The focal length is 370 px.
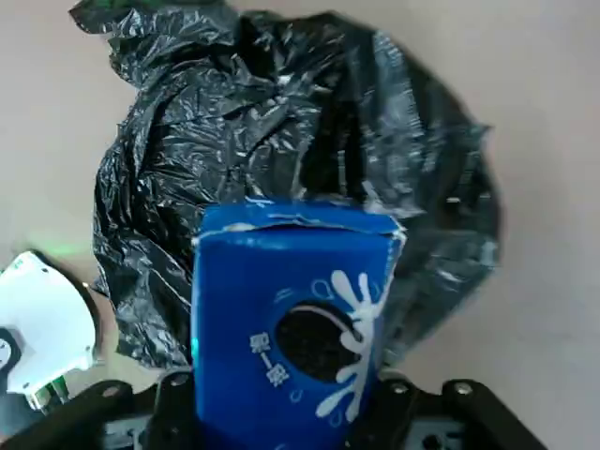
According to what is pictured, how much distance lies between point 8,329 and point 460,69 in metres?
0.527

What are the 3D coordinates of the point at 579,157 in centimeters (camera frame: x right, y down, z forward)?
(16.9, -4.4, 21.8)

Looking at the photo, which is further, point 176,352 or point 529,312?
point 176,352

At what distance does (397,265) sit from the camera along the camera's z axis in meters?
0.205

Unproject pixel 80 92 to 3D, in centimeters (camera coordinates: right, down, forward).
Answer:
(-23.1, -14.4, 37.6)

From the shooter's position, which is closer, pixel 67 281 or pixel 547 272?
pixel 547 272

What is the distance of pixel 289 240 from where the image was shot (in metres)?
0.078

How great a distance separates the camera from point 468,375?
29.8 centimetres

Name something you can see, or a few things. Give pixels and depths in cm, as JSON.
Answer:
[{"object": "blue snack", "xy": [290, 319], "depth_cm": 8.1}]

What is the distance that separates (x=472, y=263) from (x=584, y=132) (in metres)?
0.100

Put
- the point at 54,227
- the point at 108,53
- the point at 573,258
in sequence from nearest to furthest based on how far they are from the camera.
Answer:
the point at 573,258 → the point at 108,53 → the point at 54,227

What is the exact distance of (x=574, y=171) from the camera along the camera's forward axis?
222mm

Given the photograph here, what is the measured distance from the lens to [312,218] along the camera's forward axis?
8.3 centimetres

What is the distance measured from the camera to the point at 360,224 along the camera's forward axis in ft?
0.270

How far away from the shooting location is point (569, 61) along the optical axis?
0.676ft

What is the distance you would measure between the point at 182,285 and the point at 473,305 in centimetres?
27.2

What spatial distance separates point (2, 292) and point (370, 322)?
53.4 centimetres

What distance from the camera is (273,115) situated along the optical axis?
0.931 feet
